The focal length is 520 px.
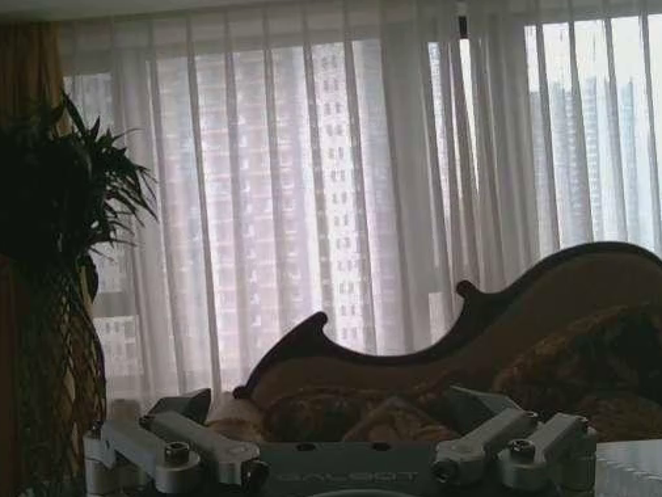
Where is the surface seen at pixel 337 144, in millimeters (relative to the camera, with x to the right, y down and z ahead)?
(28, -500, 2542)

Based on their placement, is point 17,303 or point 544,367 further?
point 17,303

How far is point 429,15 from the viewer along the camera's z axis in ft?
8.461

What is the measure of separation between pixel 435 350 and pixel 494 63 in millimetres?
1506

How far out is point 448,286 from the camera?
2.539m

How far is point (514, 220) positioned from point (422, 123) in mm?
651

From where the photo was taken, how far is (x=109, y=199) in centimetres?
203.0

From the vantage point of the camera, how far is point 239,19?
253.8 cm

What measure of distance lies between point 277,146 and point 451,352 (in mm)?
1283

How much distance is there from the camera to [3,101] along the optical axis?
7.656ft

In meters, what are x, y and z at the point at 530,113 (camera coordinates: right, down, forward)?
(0.968, -0.656, 2.602)

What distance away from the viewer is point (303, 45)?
8.360 ft

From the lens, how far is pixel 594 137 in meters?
2.599

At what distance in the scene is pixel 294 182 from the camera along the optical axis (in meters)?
2.528

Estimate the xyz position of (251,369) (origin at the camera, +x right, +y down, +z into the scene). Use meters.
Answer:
(-0.391, 0.587, 2.468)

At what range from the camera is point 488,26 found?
8.554ft

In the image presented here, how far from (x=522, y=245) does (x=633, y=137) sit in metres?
0.751

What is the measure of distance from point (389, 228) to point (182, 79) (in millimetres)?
1245

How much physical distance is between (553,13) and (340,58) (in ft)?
3.489

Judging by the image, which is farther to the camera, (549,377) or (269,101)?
(269,101)

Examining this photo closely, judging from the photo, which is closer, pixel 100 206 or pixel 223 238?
pixel 100 206
